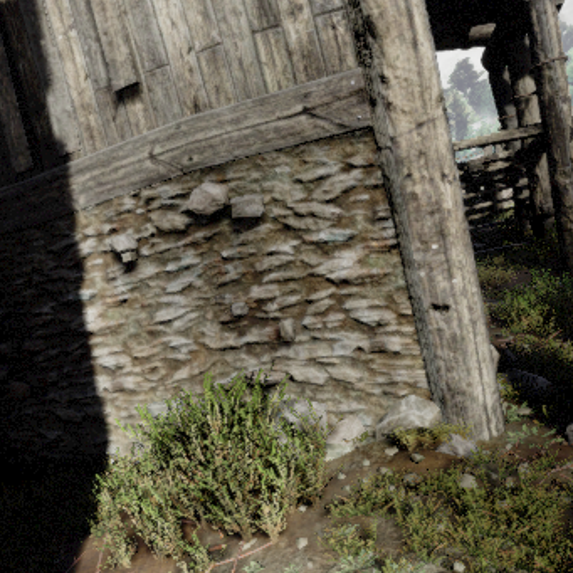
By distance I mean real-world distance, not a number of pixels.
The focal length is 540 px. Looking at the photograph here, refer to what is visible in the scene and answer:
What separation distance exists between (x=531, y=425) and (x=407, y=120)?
2.48 meters

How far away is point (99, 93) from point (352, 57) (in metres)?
2.14

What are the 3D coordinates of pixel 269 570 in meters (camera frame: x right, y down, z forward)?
(-0.10, 1.66, 2.95)

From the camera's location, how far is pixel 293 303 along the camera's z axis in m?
4.47

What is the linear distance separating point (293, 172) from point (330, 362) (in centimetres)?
155

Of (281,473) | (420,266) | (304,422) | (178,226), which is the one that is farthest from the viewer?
(178,226)

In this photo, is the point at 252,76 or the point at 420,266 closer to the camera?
the point at 420,266

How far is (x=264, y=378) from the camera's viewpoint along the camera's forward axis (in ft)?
13.5

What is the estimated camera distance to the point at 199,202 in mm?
4510

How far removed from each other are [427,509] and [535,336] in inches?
140

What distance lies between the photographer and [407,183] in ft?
13.4

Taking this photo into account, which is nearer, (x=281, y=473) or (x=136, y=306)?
(x=281, y=473)

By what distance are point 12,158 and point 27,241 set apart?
2.41ft

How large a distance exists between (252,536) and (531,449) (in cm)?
208

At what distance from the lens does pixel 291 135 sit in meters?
4.34

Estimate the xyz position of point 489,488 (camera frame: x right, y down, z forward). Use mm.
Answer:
(1316, 1322, 3419)

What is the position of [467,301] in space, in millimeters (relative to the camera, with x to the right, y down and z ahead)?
(1328, 135, 4051)

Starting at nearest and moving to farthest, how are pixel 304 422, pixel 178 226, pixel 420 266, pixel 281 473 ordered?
1. pixel 281 473
2. pixel 420 266
3. pixel 304 422
4. pixel 178 226

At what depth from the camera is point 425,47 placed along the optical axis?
4.08 meters

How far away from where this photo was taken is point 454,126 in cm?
7258

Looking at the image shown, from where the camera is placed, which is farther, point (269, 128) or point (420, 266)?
point (269, 128)

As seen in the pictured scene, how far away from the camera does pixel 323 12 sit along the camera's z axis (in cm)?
426

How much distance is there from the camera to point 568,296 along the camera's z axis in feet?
20.6
